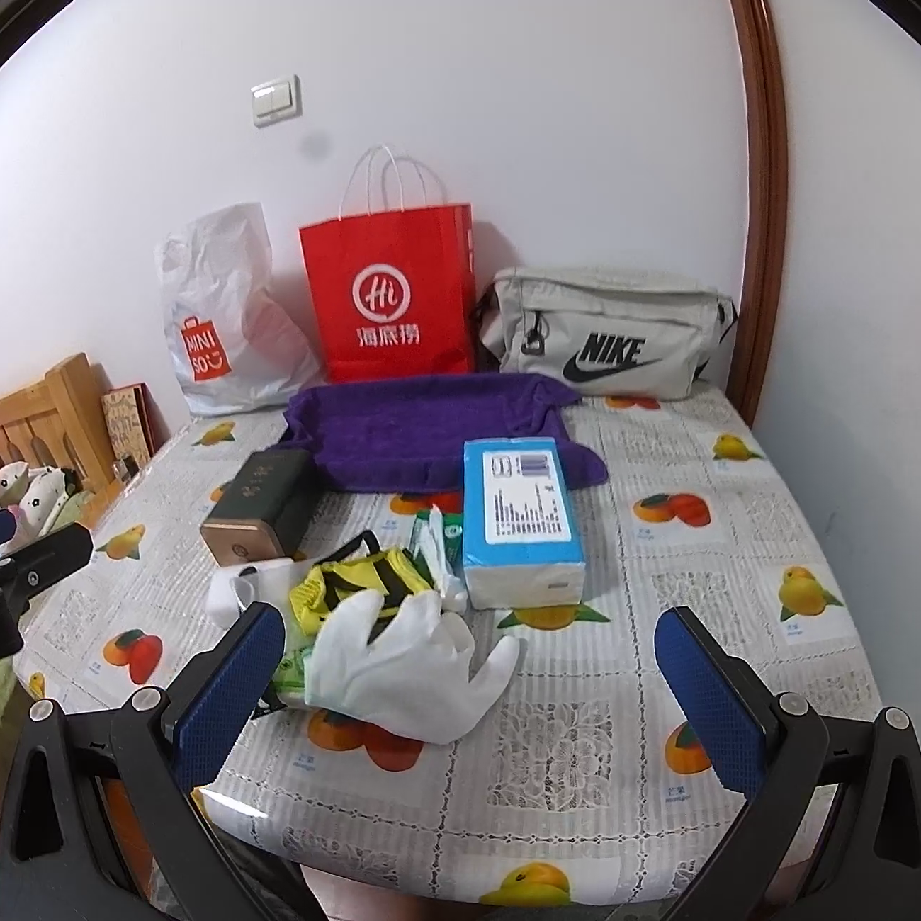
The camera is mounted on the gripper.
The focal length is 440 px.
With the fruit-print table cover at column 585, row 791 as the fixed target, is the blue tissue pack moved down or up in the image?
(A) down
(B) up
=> (A) down
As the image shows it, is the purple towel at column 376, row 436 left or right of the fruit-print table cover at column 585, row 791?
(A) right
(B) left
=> (B) left
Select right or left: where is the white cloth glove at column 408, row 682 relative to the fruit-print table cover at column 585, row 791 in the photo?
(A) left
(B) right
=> (A) left
